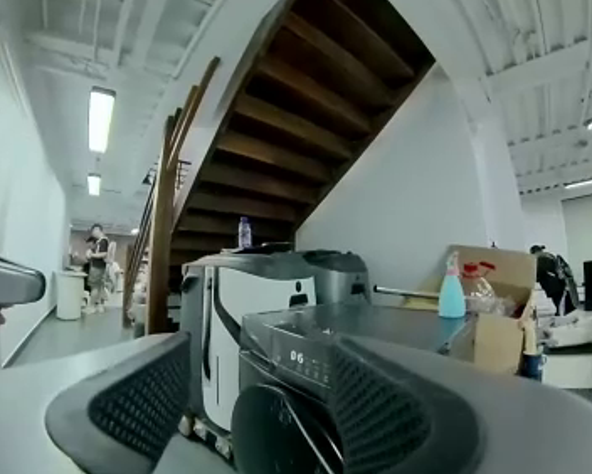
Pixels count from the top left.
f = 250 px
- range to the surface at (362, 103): 186.2 cm
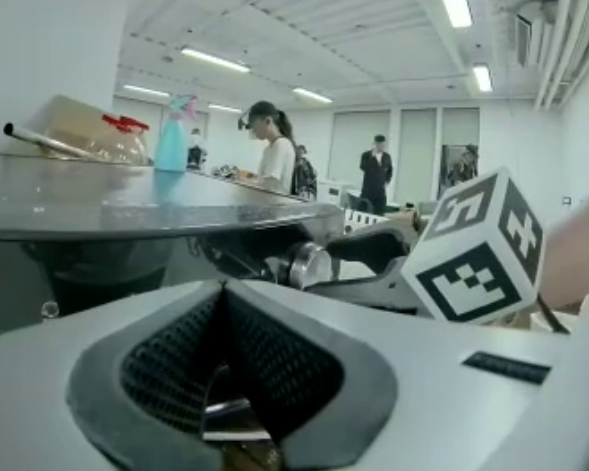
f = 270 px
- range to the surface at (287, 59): 380.0 cm
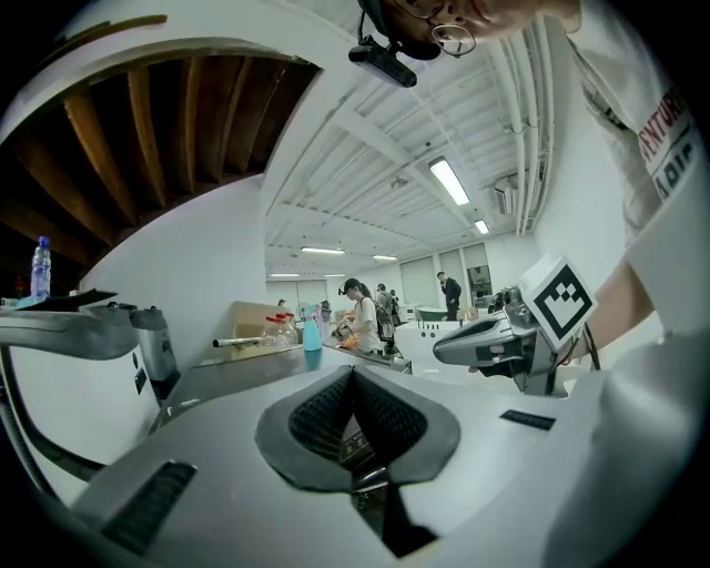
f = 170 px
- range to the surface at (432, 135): 138.2 cm
